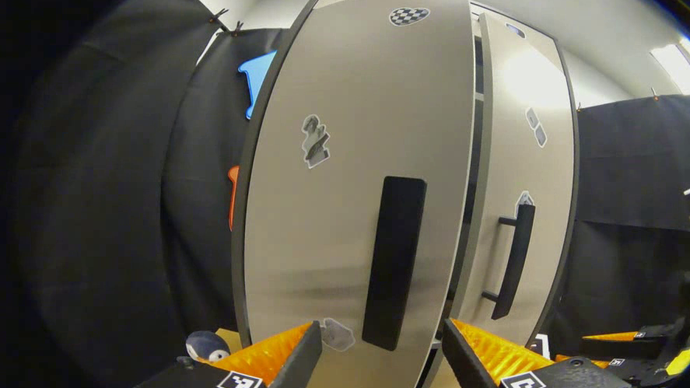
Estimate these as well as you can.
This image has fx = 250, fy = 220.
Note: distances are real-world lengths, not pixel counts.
(1) Length of the straight line joining pixel <304, 348> and pixel <237, 84>?
Solution: 105 cm
(2) What distance separates pixel <217, 319> from pixel <211, 176>?
Solution: 63 cm
(3) Report the depth value at pixel <237, 84>.
Solution: 86 cm
(4) Is pixel <196, 148> less than 50 cm away from where the picture was taken?
Solution: No
(5) Work out how far pixel <486, 346> is from pixel <196, 148>.
Solution: 100 cm
(6) Give the depth of pixel <217, 319> relative to the camera.
Solution: 79 cm
(7) Need depth of pixel <211, 176> from the camera.
Solution: 82 cm
